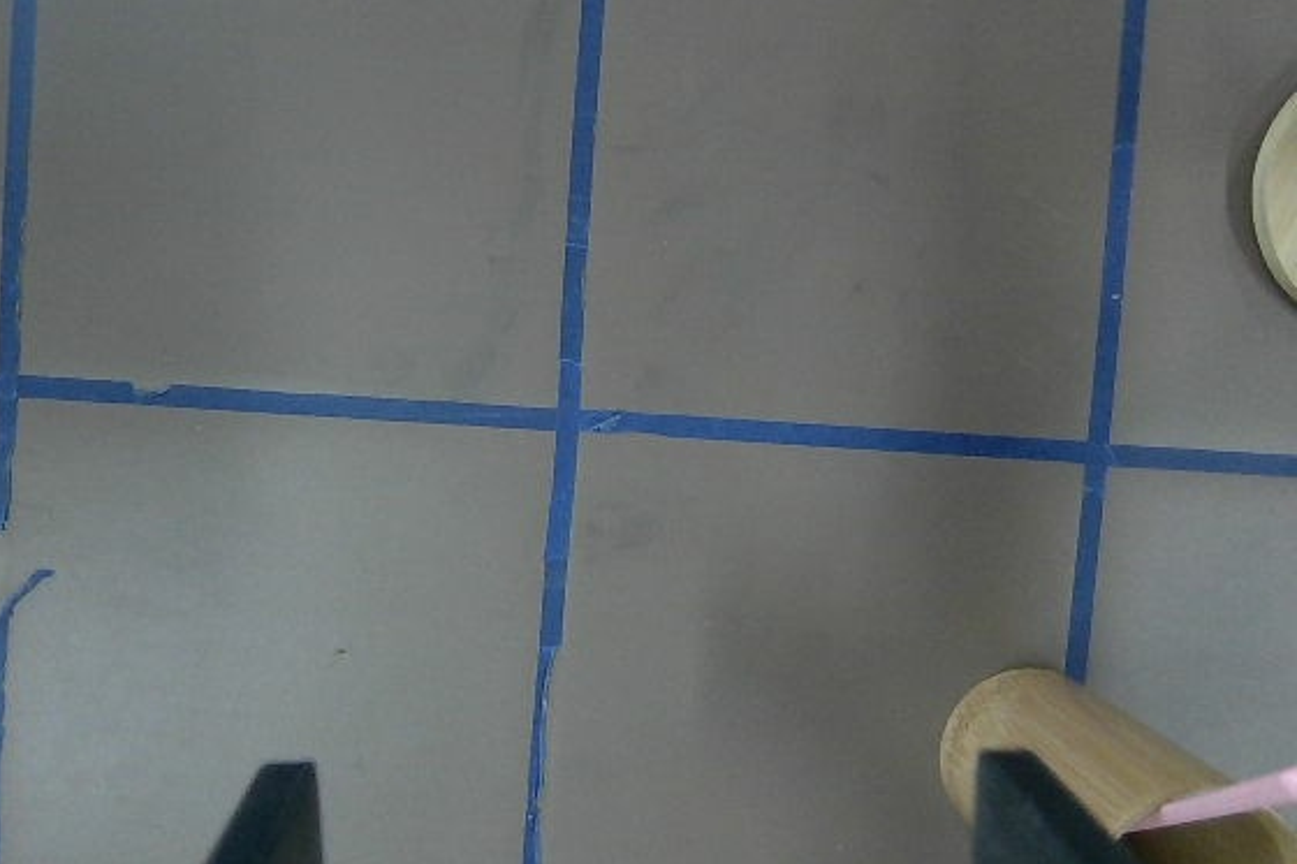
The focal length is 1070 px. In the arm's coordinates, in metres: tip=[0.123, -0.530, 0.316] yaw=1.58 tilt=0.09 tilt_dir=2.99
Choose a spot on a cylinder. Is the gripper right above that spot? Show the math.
Cylinder: at (1124, 770)
Going straight down, the gripper lands at: (581, 521)
Error right in the picture ≈ 0.189 m
Error up in the picture ≈ -0.081 m
Picture right, in the arm's axes = (cos(yaw), sin(yaw)) = (cos(1.58), sin(1.58)) = (-0.009, 1.000)
Picture up, in the arm's axes = (-sin(yaw), cos(yaw)) = (-1.000, -0.009)
Move = error right × picture right + error up × picture up = 0.189 × (-0.009, 1.000) + (-0.081) × (-1.000, -0.009) = (0.079, 0.190) m
Goal = tip + move = (0.123, -0.530) + (0.079, 0.190) = (0.202, -0.340) m
Length of the move = √(0.079² + 0.190²) = 0.206 m
Lined up (within 0.02 m)? 0.206 ≥ 0.02, so no
